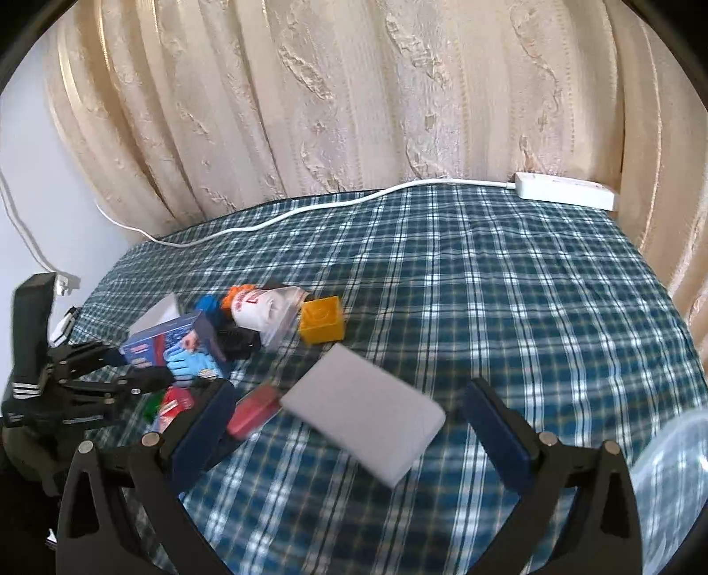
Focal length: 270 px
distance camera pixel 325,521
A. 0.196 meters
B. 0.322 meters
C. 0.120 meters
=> C
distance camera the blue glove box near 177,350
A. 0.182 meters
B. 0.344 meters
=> A
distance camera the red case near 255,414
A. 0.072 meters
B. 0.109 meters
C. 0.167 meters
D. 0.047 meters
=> C
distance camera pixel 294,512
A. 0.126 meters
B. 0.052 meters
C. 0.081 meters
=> A
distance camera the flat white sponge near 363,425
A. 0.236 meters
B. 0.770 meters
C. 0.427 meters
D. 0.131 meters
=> D
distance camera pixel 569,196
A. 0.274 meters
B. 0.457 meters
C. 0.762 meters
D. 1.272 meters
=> A
